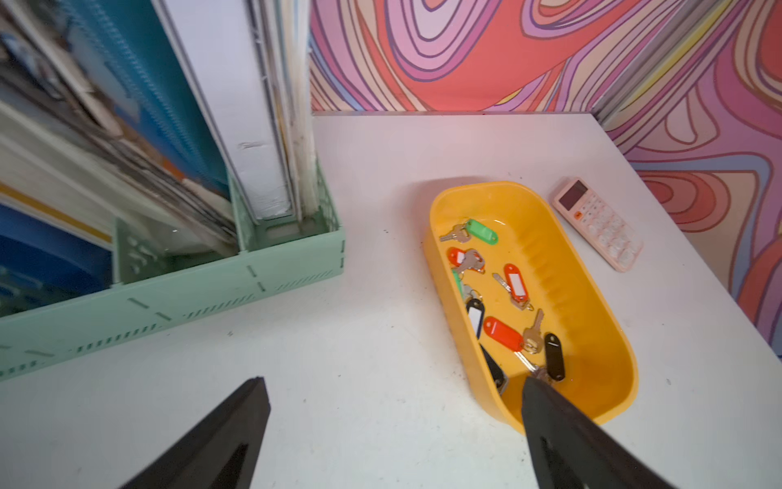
my fingertips and the red-tagged key at x=498, y=330, less than 0.6 m apart? True or false? -> true
distance camera the silver key at x=460, y=235
Answer in a sentence. -> The silver key at x=460, y=235 appears at a camera distance of 0.383 m.
hmm, the silver key at x=460, y=235... left of my hand or right? Answer in a sentence. -> To reach the silver key at x=460, y=235, the hand has to go right.
